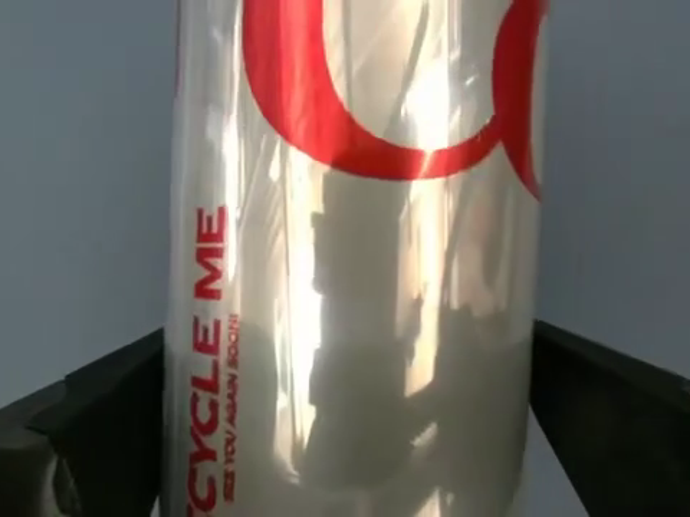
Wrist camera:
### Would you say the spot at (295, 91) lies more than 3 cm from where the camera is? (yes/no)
yes

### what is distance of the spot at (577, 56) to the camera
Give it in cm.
13 cm

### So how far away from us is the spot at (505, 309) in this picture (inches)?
3 in

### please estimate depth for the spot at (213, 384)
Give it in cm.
7 cm

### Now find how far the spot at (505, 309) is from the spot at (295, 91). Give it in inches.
2 in

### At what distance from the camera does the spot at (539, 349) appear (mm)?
94 mm

